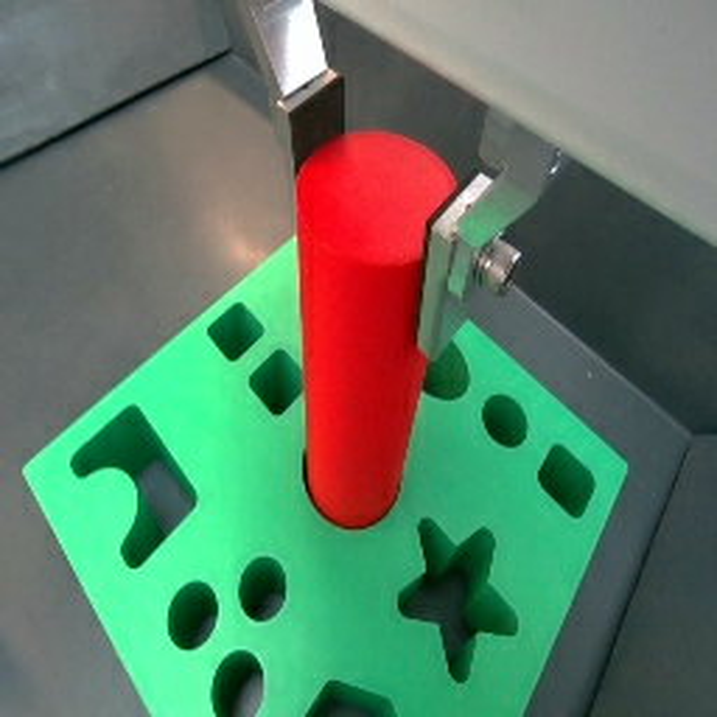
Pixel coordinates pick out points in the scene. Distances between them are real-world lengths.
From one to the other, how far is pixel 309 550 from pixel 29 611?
6.19 inches

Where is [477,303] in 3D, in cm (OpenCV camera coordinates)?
(10.4, -3.3, 35.8)

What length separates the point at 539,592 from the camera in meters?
0.21

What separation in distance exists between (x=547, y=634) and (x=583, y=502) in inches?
2.58

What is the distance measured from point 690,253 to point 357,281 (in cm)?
26.5

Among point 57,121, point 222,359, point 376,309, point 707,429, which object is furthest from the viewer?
point 57,121

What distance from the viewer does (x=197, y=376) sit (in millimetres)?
247

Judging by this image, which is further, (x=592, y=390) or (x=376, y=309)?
(x=592, y=390)

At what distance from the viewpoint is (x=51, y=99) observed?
0.41 m

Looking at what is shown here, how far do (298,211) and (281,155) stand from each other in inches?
12.79

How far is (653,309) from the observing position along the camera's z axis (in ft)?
0.99

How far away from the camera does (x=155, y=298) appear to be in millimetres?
334

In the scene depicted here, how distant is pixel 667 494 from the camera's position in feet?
0.96

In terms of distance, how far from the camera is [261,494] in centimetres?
21.9

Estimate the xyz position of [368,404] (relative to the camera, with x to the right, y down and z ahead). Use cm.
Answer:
(0.6, 1.2, 15.4)

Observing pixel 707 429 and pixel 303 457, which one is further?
pixel 707 429

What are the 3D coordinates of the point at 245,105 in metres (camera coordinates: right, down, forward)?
(-0.112, -0.202, 0.461)

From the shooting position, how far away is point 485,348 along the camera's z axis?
10.71 inches

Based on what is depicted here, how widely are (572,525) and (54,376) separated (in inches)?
13.01

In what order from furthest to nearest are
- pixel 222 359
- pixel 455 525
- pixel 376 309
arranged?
pixel 222 359
pixel 455 525
pixel 376 309

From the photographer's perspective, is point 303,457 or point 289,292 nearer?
point 303,457

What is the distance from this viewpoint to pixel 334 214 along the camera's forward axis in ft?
0.41

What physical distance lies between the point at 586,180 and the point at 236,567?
0.29 m
